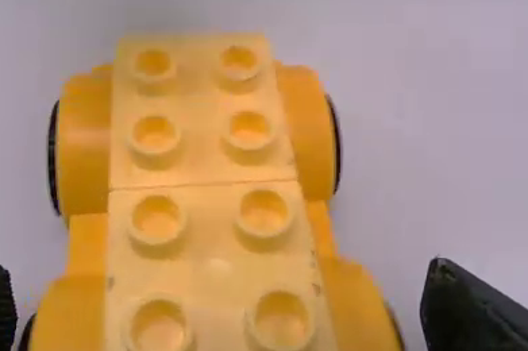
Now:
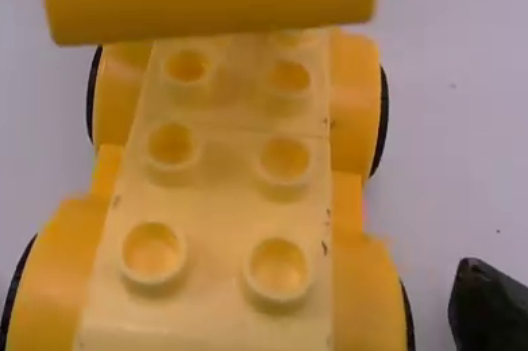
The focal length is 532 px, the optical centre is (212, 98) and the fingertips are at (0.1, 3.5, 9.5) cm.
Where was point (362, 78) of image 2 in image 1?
[312, 111]
